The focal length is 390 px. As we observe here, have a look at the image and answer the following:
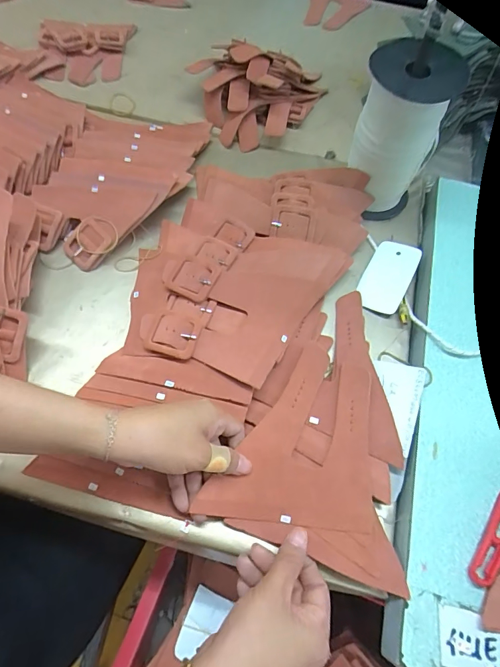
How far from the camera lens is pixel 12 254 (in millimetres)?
412

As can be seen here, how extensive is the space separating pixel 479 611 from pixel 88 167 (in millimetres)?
604

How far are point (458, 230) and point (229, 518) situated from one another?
16.96 inches

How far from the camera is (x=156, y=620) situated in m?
0.55

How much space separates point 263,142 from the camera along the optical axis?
57.6 centimetres

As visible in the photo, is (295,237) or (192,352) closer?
(192,352)

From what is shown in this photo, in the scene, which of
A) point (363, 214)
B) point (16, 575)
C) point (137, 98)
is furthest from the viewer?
point (137, 98)

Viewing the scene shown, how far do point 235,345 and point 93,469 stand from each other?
0.573 ft

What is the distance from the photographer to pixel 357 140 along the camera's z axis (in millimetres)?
474

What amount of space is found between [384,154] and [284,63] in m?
0.25

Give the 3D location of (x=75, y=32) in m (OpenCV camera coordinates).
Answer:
(-0.284, -0.491, 0.638)

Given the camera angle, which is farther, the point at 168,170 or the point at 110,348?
the point at 168,170

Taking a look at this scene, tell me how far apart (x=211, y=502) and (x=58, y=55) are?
2.383 feet

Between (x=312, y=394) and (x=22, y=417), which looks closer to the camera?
(x=22, y=417)

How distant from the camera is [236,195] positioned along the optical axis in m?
0.49

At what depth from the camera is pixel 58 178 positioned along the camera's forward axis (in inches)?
19.24

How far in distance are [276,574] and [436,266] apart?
37.0 cm

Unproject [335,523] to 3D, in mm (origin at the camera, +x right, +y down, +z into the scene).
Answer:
(73, 164, 337)

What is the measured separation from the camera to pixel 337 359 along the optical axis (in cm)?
41.2

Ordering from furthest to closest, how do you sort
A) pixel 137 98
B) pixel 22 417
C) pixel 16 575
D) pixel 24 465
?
pixel 137 98
pixel 16 575
pixel 24 465
pixel 22 417

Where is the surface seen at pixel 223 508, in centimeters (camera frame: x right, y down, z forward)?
(-2.3, 15.1, 33.8)

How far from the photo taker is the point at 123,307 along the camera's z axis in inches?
17.32

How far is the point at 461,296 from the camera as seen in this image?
443 mm
